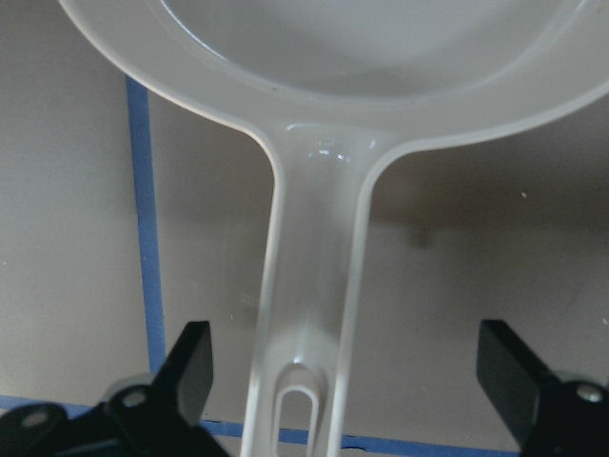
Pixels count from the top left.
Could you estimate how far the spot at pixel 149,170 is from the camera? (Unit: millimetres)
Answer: 207
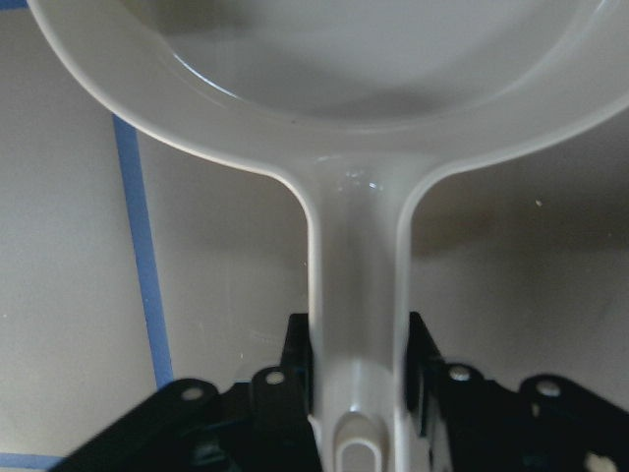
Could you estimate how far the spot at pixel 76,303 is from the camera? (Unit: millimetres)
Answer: 219
